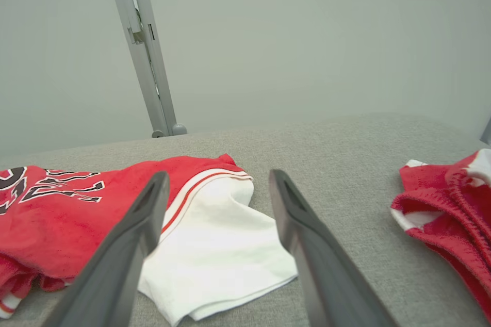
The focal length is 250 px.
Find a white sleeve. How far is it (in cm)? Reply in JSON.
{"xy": [215, 246], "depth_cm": 19.1}
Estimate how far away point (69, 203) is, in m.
0.20
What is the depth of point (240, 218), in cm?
20.2
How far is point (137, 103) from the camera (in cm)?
67.1
